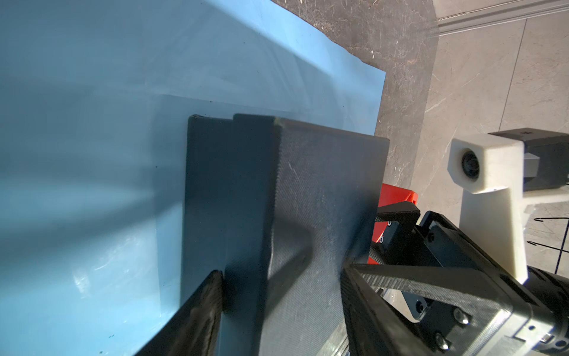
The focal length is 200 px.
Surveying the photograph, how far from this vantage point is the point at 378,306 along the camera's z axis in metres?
0.07

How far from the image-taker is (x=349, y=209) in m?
0.12

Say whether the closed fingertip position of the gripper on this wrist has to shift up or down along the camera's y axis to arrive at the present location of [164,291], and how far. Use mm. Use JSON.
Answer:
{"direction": "down", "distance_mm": 19}

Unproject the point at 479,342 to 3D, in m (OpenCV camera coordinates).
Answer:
(0.106, 0.087, 0.108)

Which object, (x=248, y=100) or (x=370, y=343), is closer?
(x=370, y=343)

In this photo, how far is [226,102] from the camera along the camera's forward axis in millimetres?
132

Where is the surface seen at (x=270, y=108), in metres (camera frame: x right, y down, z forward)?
(-0.011, -0.047, 0.159)

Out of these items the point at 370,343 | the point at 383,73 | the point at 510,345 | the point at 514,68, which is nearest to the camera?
the point at 370,343

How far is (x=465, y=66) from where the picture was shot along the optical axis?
608mm

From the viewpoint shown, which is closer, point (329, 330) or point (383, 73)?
point (329, 330)

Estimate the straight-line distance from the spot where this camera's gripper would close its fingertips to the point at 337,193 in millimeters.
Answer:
51

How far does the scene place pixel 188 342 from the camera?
6.5 cm

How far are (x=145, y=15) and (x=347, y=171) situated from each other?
125 millimetres

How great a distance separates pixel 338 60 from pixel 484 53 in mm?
667

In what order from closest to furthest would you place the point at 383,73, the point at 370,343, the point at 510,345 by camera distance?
the point at 370,343, the point at 510,345, the point at 383,73

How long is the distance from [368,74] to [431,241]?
218mm

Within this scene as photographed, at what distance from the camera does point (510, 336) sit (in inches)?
4.18

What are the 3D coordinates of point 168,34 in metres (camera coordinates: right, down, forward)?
(-0.059, -0.066, 0.102)

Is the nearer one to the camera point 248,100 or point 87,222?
point 87,222

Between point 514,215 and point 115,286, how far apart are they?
0.23m

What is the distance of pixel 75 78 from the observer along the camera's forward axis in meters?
0.08

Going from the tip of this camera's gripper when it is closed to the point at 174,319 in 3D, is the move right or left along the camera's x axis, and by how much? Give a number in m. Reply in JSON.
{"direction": "left", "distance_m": 0.036}

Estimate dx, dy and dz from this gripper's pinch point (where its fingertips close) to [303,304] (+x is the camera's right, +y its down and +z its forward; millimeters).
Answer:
(10, 13, 6)

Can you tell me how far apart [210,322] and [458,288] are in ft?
0.42

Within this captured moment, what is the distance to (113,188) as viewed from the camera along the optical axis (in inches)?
3.80

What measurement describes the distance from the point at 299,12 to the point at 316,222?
0.16 metres

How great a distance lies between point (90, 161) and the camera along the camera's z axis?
8.9 cm
